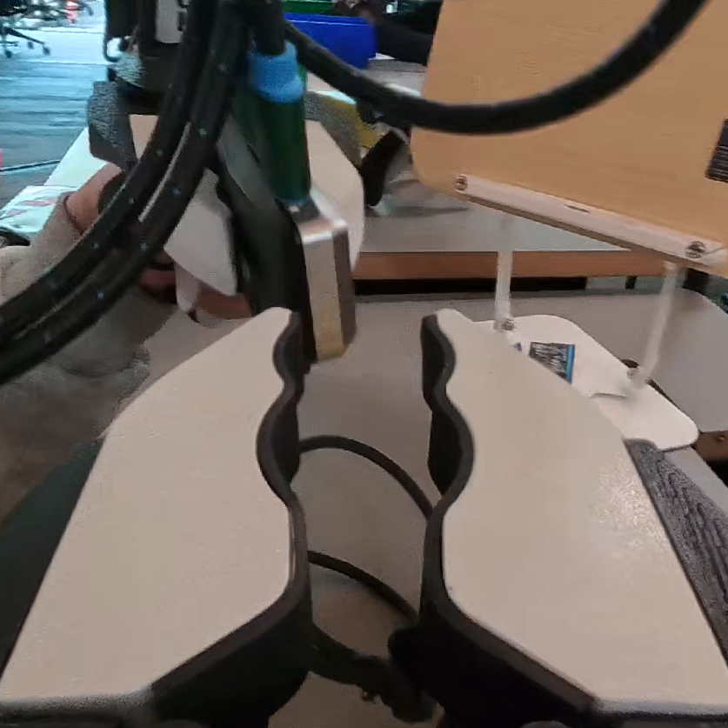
* **camera-to-surface at (x=253, y=373) distance (centimetres):** 10.7
* **the surface at (x=496, y=350) depth value (centimetres):** 11.3
* **the surface at (x=223, y=579) depth value (centimetres):** 7.5
* **viewer distance to the surface at (x=118, y=218) (centimetres):** 14.4
